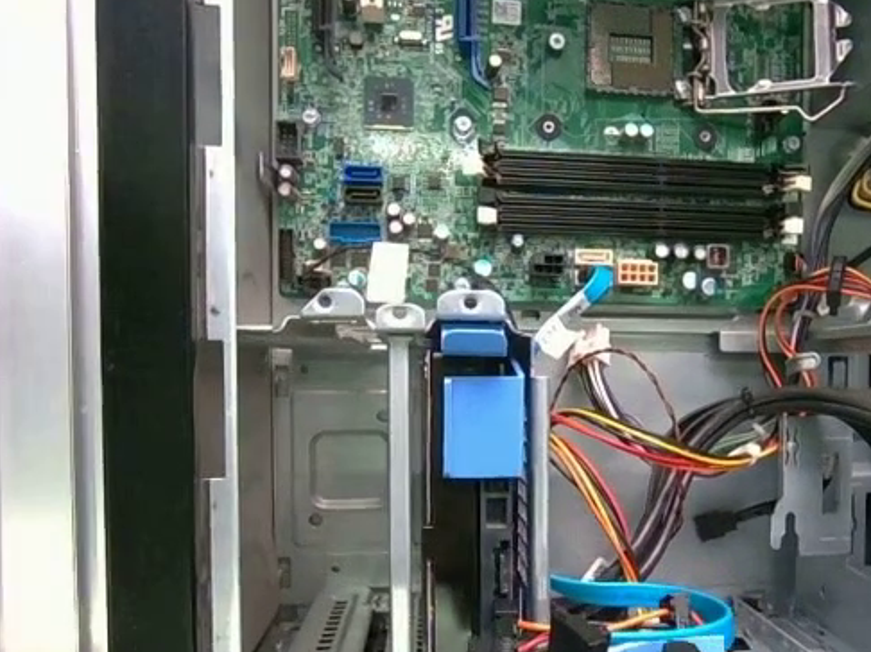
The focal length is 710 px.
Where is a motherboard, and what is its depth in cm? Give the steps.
Position in the image: (488, 126)
Edges: (277, 127), (802, 132)
Span in pixels = sqrt((802 - 277)^2 + (132 - 127)^2) = 525 px
Actual span: about 24.4 cm
Depth = focal length * actual span / span in pixels = 710 * 24.4 / 525 = 33.0 cm
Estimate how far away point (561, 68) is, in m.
0.327
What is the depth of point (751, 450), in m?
0.295
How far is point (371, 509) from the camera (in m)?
0.334
